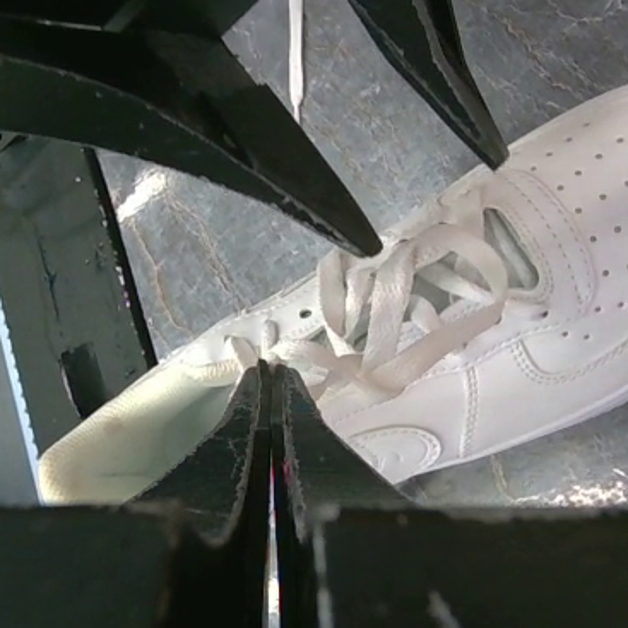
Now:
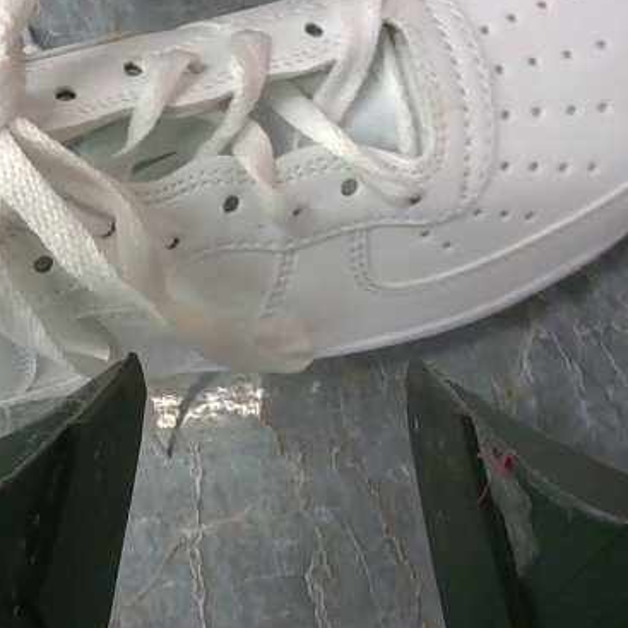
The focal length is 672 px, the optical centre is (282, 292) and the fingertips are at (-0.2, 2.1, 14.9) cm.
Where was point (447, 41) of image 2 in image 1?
[534, 206]
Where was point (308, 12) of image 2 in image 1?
[438, 214]
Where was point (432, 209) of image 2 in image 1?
[560, 316]
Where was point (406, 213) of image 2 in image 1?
[543, 323]
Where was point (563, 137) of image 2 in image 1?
out of view
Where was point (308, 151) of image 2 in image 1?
[459, 304]
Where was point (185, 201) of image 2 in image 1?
[389, 355]
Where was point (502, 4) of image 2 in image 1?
[569, 165]
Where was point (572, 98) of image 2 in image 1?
out of view
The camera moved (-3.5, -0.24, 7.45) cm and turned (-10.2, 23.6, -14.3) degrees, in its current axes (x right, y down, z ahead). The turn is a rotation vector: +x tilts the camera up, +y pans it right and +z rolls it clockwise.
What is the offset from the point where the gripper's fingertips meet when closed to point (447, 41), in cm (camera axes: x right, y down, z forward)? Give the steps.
Same point in image 1: (534, 206)
Lens distortion: small
Corrected for the turn = (534, 206) rotated by (10.2, -23.6, 14.3) degrees = (279, 120)
Shift in x = 279 − 447 = -168 px
Pixels from centre = 279 − 282 = -3 px
Depth = (focal length × move right − pixels from centre × move ahead) / shift = (672 × (-3.5) − (-3) × 7.45) / (-168) = (-2352 − (-22.35)) / (-168) = -2329.65 / (-168) = 13.9 cm
Right of the camera = (x − centre x) × depth / focal length = (447 − 282) × 13.9 / 672 = 3.4 cm
Down from the camera = (y − centre y) × depth / focal length = (41 − 292) × 13.9 / 672 = -5.2 cm
From the fingertips = (right, down, depth) − fingertips = (3.4, -5.2, 13.9) − (-0.2, 2.1, 14.9) = (3.6, -7.3, -1.0) cm
Would the fingertips close on that exact spot? no
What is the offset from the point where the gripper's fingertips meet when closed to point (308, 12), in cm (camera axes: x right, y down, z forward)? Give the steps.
Same point in image 1: (438, 214)
Lens distortion: small
Corrected for the turn = (438, 214) rotated by (10.2, -23.6, 14.3) degrees = (190, 98)
Shift in x = 190 − 308 = -118 px
Pixels from centre = 190 − 282 = -92 px
Depth = (focal length × move right − pixels from centre × move ahead) / shift = (672 × (-3.5) − (-92) × 7.45) / (-118) = (-2352 − (-685.4)) / (-118) = -1666.6 / (-118) = 14.1 cm
Right of the camera = (x − centre x) × depth / focal length = (308 − 282) × 14.1 / 672 = 0.5 cm
Down from the camera = (y − centre y) × depth / focal length = (12 − 292) × 14.1 / 672 = -5.9 cm
From the fingertips = (right, down, depth) − fingertips = (0.5, -5.9, 14.1) − (-0.2, 2.1, 14.9) = (0.7, -8.0, -0.8) cm
Would the fingertips close on that exact spot? no
